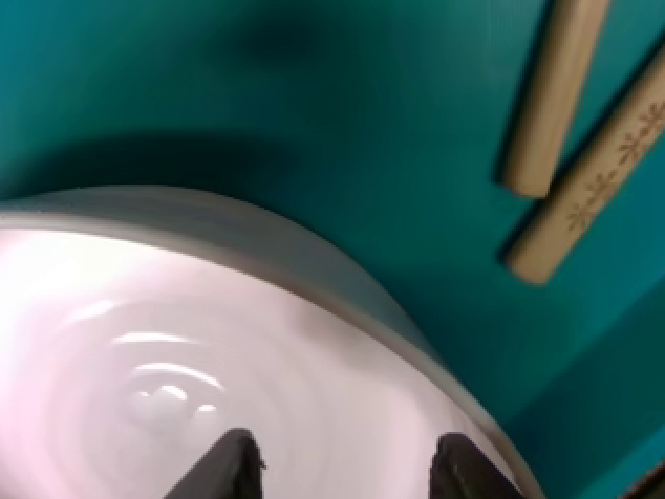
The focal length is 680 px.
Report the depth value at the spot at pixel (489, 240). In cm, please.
11.3 cm.

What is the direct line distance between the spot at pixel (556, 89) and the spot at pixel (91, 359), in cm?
8.8 cm.

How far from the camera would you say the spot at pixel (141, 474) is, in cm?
12.7 cm.

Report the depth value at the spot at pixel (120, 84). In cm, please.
10.5 cm.

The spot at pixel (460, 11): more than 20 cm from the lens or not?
No.

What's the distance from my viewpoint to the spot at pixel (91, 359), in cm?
11.8 cm.

